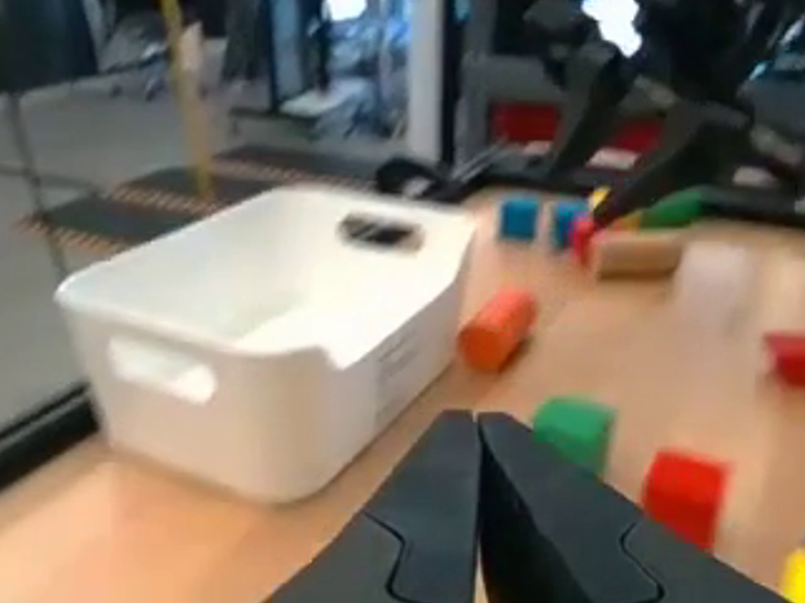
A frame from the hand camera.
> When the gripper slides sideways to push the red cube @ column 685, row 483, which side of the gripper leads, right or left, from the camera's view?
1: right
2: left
1: right
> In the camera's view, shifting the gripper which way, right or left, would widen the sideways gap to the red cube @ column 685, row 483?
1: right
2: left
2: left
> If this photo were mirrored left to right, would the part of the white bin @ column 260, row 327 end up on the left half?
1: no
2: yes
1: no
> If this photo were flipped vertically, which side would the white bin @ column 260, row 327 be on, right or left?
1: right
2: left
2: left
